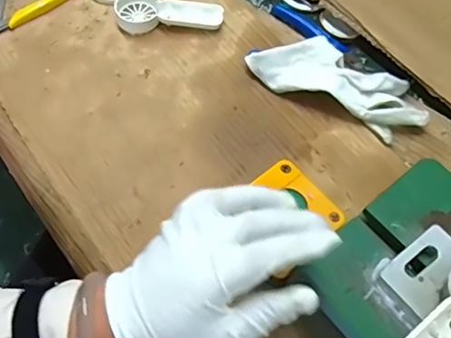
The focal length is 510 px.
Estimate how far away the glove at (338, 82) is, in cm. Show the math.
Edges: (263, 50), (427, 125)
Physical span ≈ 16.9 cm
Span in pixels = sqrt((427 - 263)^2 + (125 - 50)^2) = 180 px
Depth = focal length * physical span / span in pixels = 510 * 16.9 / 180 = 47.9 cm
